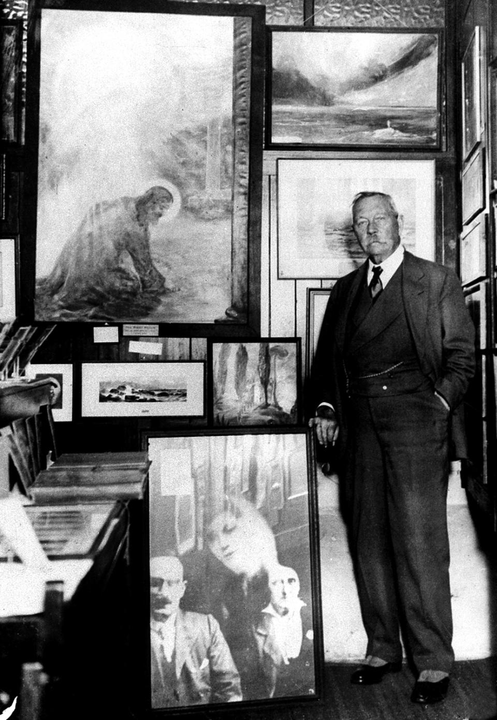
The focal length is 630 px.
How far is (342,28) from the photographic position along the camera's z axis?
2.78 meters

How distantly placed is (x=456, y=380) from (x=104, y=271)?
153 cm

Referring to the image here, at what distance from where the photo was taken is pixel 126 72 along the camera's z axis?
2689 millimetres

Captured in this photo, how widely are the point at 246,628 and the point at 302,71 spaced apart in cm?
240

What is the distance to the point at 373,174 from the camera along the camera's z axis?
9.17 ft

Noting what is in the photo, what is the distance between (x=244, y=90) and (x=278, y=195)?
47 cm

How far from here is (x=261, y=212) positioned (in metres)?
2.74

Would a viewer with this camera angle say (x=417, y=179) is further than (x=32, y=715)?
Yes

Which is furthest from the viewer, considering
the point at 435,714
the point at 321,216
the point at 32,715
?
the point at 321,216

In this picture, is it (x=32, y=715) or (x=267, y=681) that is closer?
(x=32, y=715)

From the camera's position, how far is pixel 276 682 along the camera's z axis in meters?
2.49

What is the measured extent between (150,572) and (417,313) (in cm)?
151

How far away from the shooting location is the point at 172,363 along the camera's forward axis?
109 inches

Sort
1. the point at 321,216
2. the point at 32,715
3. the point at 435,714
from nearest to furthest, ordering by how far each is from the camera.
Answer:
1. the point at 32,715
2. the point at 435,714
3. the point at 321,216

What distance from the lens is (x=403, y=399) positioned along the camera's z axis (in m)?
2.52

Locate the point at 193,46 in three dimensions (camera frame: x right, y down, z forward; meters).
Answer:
(-0.24, -1.36, 2.71)

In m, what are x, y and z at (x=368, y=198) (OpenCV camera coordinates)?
(0.51, -0.68, 2.65)

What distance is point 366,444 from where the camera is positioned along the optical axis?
8.48 ft

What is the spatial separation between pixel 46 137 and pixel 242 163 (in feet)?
2.77

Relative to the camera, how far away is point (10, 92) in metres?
2.73

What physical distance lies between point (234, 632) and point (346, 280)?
154cm

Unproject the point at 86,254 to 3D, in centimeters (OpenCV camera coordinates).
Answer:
(-70, -46, 270)

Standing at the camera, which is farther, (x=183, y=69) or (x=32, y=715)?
(x=183, y=69)
